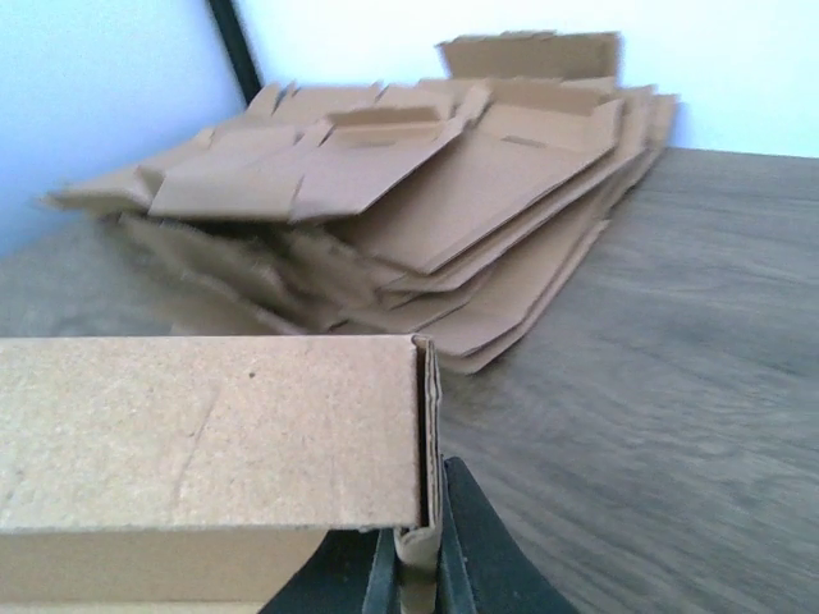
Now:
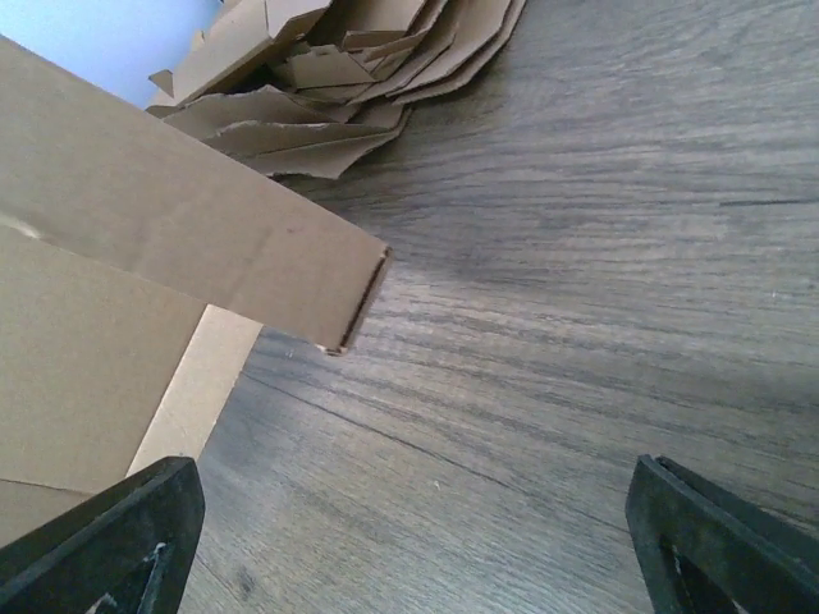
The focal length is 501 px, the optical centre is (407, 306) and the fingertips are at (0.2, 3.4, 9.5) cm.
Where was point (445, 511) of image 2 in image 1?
out of view
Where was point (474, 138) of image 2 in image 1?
[462, 431]
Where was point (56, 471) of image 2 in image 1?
out of view
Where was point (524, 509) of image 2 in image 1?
out of view
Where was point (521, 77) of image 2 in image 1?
[530, 386]
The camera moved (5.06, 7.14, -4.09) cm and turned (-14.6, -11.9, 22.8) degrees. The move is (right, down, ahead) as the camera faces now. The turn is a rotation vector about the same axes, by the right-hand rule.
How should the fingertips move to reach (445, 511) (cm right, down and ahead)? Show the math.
Same point in image 1: out of view, so can't triangulate
Depth by eye ≈ 19.6 cm
Right of the camera = (x − centre x) × depth / focal length = (445 − 407) × 19.6 / 501 = 1.5 cm
Down from the camera = (y − centre y) × depth / focal length = (511 − 306) × 19.6 / 501 = 8.0 cm
From the fingertips = (right, down, depth) − fingertips = (1.5, 8.0, 19.6) − (0.2, 3.4, 9.5) = (1.3, 4.6, 10.1) cm
Between the fingers? no
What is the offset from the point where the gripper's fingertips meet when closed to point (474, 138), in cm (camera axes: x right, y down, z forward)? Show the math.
Same point in image 1: (462, 431)
Lens distortion: small
With the camera's turn undone = (462, 431) rotated by (14.6, 11.9, -22.8) degrees = (587, 254)
Disparity in y = 254 − 138 = 116 px
Pixels from centre = 254 − 306 = -52 px
Depth = (focal length × move down − pixels from centre × move ahead) / disparity = (501 × 7.14 − (-52) × (-4.09)) / 116 = (3577.14 − 212.68) / 116 = 3364.46 / 116 = 29.0 cm
Right of the camera = (x − centre x) × depth / focal length = (474 − 407) × 29.0 / 501 = 3.9 cm
Down from the camera = (y − centre y) × depth / focal length = (138 − 306) × 29.0 / 501 = -9.7 cm
From the fingertips = (right, down, depth) − fingertips = (3.9, -9.7, 29.0) − (0.2, 3.4, 9.5) = (3.7, -13.1, 19.5) cm
Between the fingers? no
